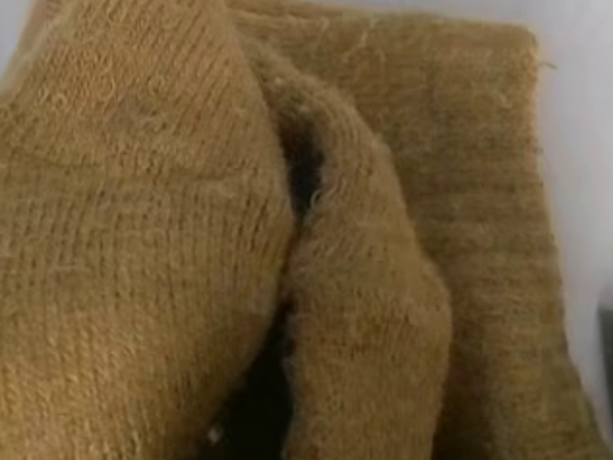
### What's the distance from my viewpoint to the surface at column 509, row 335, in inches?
3.4 in

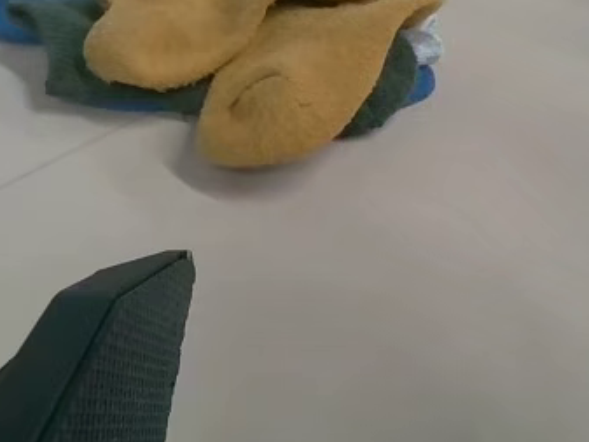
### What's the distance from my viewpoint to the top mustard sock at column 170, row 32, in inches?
12.1 in

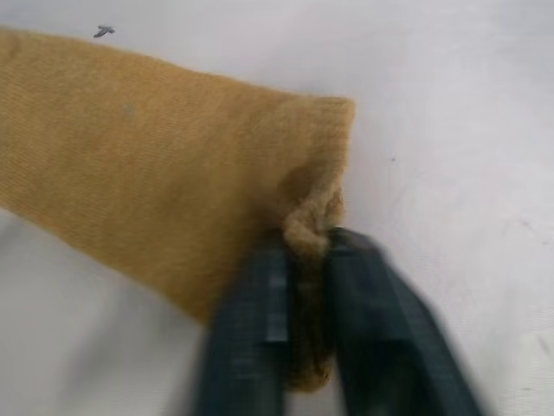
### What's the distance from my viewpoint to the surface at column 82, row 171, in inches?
4.2 in

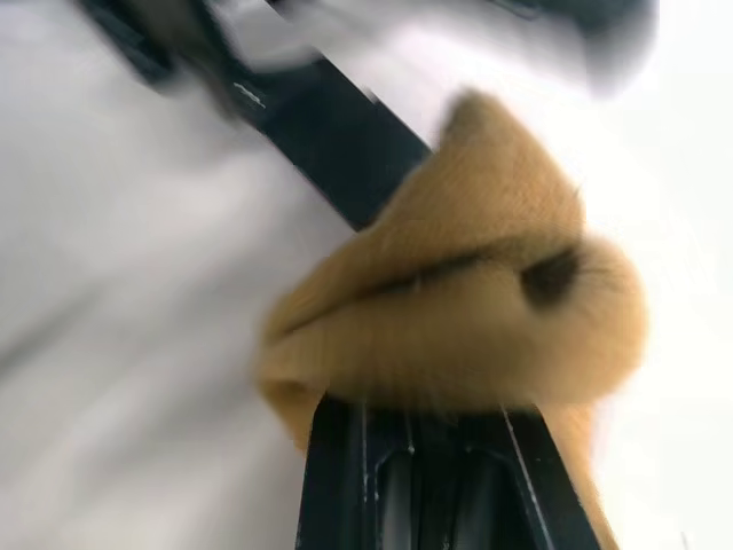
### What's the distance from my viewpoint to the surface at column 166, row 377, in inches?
5.0 in

